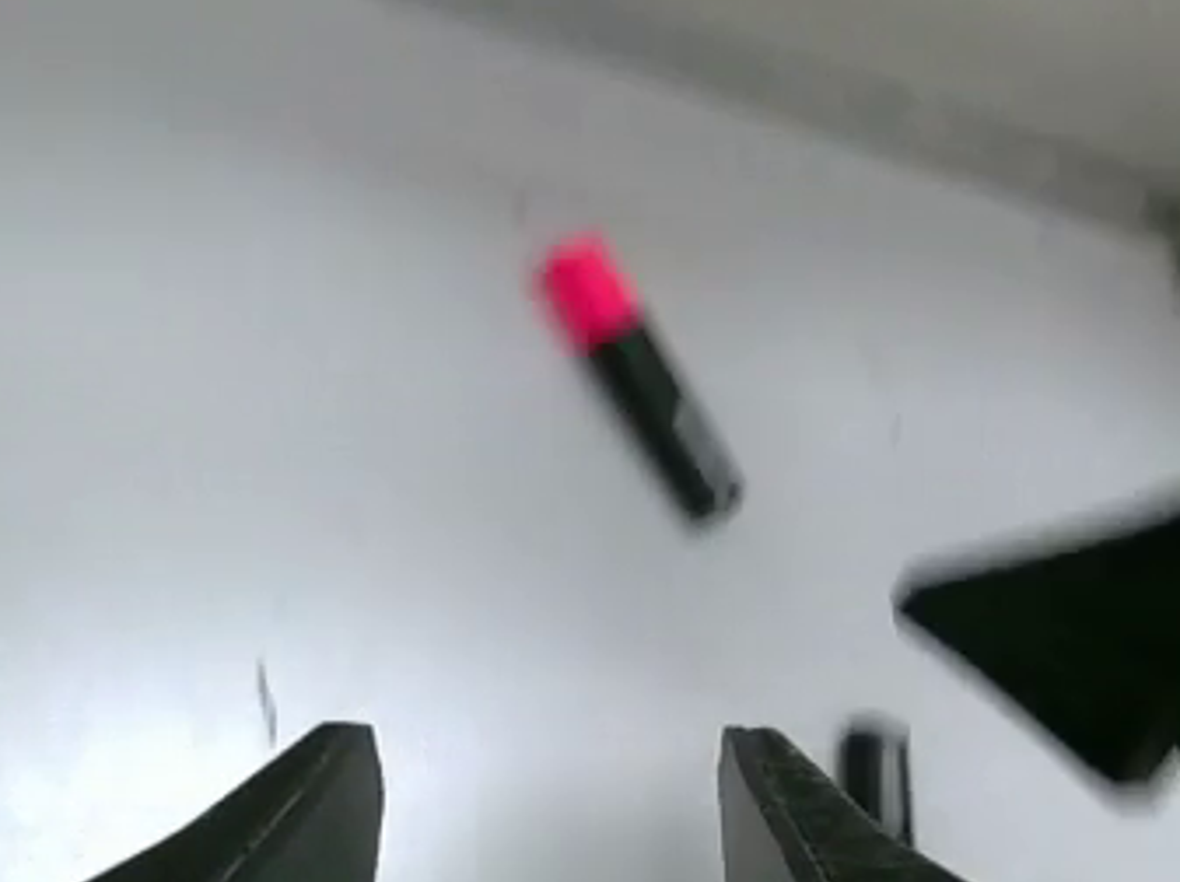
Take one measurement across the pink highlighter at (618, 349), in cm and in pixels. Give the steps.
Actual size ~ 10.6 cm
Endpoints: (561, 249), (717, 519)
Size in the image = sqrt((717 - 561)**2 + (519 - 249)**2) = 312 px
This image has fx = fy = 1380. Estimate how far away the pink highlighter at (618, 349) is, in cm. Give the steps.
Distance from the camera = focal length * actual size / size in the image = 1380 * 10.6 / 312 = 46.9 cm
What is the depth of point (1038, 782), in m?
0.518
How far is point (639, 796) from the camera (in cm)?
41.4
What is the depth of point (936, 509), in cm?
54.6
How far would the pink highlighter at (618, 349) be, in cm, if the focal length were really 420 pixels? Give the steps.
Distance from the camera = focal length * actual size / size in the image = 420 * 10.6 / 312 = 14.3 cm
